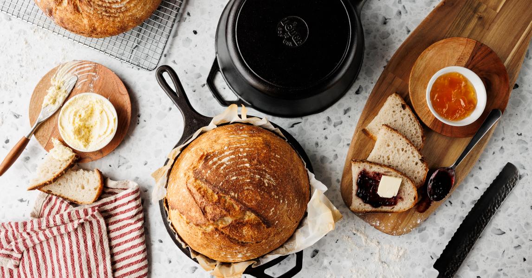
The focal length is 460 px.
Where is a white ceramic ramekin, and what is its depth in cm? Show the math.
Pixel: (476, 86)
Edge pixels: (441, 69), (477, 119)
Size in the image = √((477 - 441)² + (119 - 69)²) = 62 px
Real size ≈ 10.1 cm
Distance from the camera = focal length × real size / size in the image = 460 × 10.1 / 62 = 74.9 cm
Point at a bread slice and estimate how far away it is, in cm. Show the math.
Pixel: (384, 170)
Edge pixels: (353, 179), (417, 200)
Size in the image = √((417 - 353)² + (200 - 179)²) = 67 px
Real size ≈ 11.5 cm
Distance from the camera = focal length × real size / size in the image = 460 × 11.5 / 67 = 79.0 cm
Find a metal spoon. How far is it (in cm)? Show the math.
Pixel: (448, 173)
Edge pixels: (430, 197), (499, 110)
Size in the image = √((499 - 430)² + (197 - 110)²) = 111 px
Real size ≈ 19.0 cm
Distance from the camera = focal length × real size / size in the image = 460 × 19.0 / 111 = 78.7 cm
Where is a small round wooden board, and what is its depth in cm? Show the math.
Pixel: (84, 85)
Edge pixels: (30, 121), (128, 95)
Size in the image = √((128 - 30)² + (121 - 95)²) = 101 px
Real size ≈ 18.2 cm
Distance from the camera = focal length × real size / size in the image = 460 × 18.2 / 101 = 82.9 cm
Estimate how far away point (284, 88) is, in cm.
69.4
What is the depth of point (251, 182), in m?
0.640
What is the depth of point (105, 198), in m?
0.824
